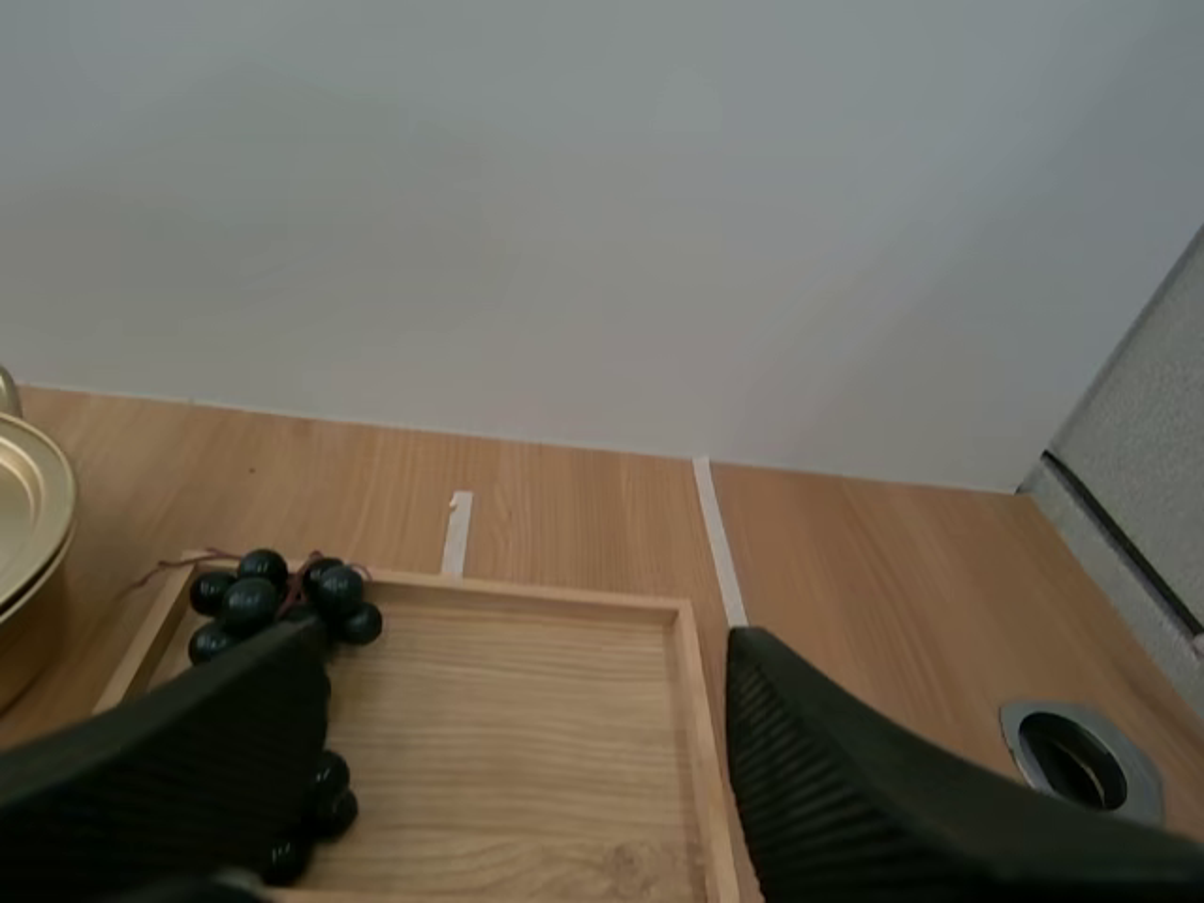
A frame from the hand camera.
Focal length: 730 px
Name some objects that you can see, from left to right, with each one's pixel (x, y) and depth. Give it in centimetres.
1. gold metal pot: [38, 493], 31.2 cm
2. dark grape bunch: [262, 591], 29.5 cm
3. dark grape bunch: [332, 807], 27.1 cm
4. wooden tray: [499, 742], 32.9 cm

